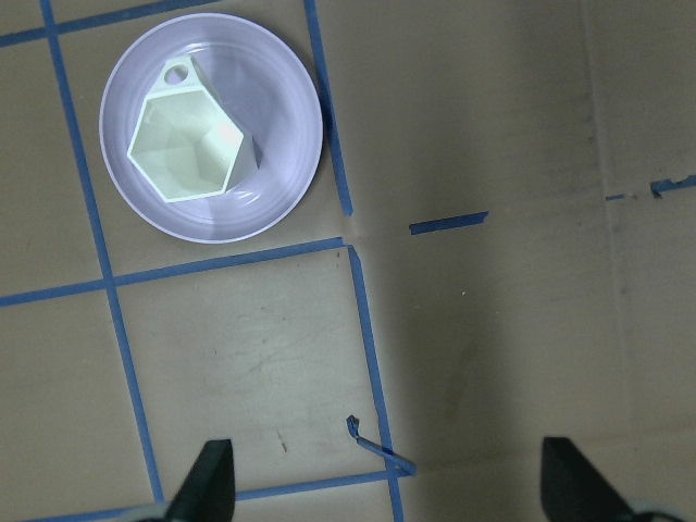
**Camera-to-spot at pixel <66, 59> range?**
0.47 m.

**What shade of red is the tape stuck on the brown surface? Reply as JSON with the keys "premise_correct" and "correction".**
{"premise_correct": false, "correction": "The tape is blue, not red."}

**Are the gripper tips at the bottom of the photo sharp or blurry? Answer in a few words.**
Blurry and out of focus.

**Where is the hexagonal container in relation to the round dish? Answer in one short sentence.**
The hexagonal container is on the round dish.

